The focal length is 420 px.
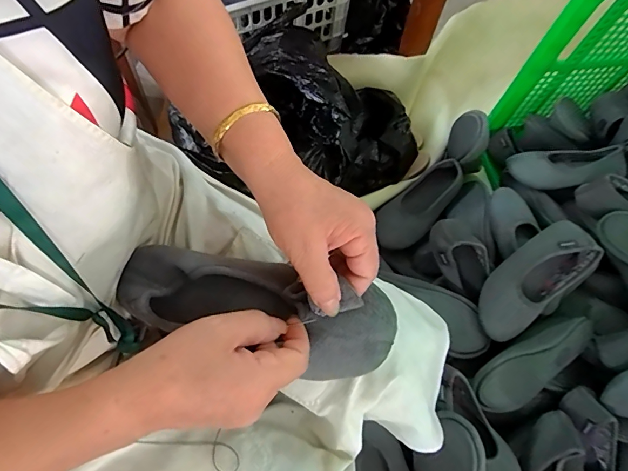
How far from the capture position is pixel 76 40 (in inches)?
8.38

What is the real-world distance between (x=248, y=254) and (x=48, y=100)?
21.6 centimetres

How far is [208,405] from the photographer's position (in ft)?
0.837

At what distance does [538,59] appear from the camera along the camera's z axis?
32.01 inches

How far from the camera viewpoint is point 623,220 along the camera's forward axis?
75.4 cm

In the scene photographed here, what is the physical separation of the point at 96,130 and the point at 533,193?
843mm

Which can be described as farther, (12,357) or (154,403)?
(154,403)

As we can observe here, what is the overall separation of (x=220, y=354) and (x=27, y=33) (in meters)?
0.201

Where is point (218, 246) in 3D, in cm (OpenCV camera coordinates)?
(-9.2, 1.1, 40.0)

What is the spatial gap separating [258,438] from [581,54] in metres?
0.882

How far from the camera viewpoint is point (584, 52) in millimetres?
798

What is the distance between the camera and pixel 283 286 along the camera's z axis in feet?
1.144

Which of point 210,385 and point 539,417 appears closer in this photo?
point 210,385

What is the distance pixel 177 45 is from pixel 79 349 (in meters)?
0.253

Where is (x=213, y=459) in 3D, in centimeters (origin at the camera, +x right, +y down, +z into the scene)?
(-8.3, 18.4, 34.0)

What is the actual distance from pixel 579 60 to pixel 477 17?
35.5 centimetres

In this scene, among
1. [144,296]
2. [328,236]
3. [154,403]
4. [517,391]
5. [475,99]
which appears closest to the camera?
[154,403]

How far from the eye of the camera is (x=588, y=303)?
78.2cm

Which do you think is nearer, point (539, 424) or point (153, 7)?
point (153, 7)

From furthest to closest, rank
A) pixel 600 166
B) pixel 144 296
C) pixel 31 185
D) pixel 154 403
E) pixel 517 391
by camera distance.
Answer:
1. pixel 600 166
2. pixel 517 391
3. pixel 144 296
4. pixel 154 403
5. pixel 31 185

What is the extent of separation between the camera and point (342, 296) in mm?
316

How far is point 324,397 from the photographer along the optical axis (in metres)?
0.371

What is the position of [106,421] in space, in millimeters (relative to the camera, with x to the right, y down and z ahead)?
(-122, 109, 241)
